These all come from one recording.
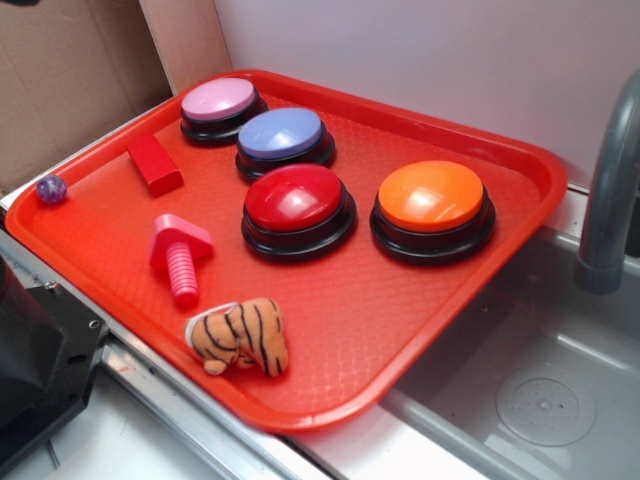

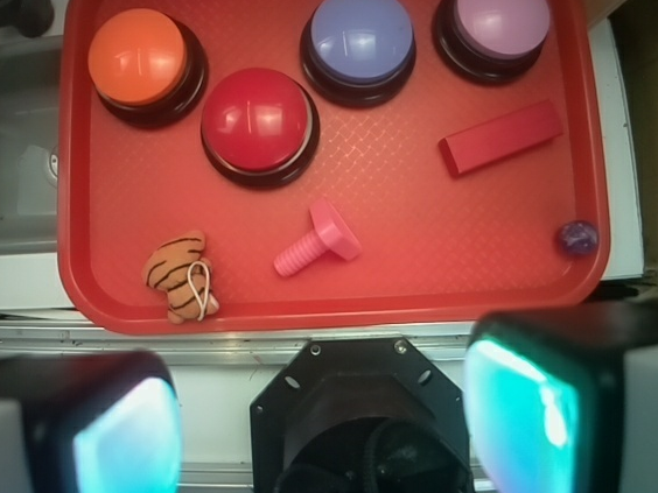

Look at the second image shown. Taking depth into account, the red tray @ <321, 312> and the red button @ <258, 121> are 6 inches apart.
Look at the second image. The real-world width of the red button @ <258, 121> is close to 3 inches.
